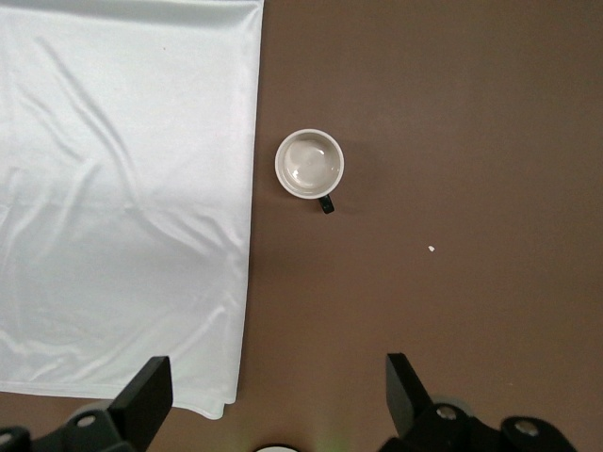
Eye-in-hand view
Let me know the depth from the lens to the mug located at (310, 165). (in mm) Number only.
582
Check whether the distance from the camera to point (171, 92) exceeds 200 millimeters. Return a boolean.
true
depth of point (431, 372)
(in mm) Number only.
648
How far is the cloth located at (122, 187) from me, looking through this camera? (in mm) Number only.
601
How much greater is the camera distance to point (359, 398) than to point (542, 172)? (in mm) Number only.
93
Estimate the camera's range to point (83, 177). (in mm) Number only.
600
